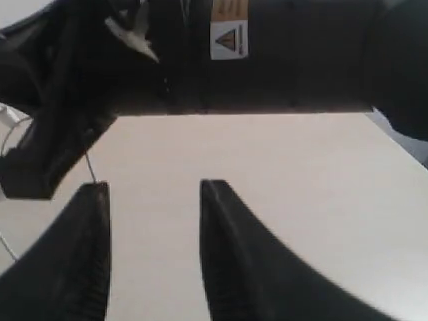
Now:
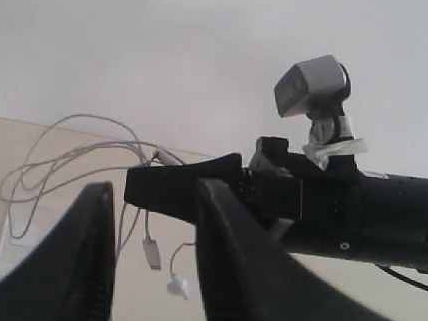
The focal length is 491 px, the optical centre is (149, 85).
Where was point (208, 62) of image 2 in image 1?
out of view
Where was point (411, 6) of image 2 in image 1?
out of view
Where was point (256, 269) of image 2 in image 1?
on the gripper
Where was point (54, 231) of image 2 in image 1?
on the gripper
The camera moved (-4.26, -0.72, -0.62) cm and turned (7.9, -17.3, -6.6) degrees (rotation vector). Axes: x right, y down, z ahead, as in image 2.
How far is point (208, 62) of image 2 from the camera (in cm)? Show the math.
Match in image 1: out of view, so can't triangulate
Depth by eye ≈ 64.8 cm
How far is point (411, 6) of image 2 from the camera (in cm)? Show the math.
Match in image 1: out of view, so can't triangulate
Depth by eye ≈ 63.2 cm
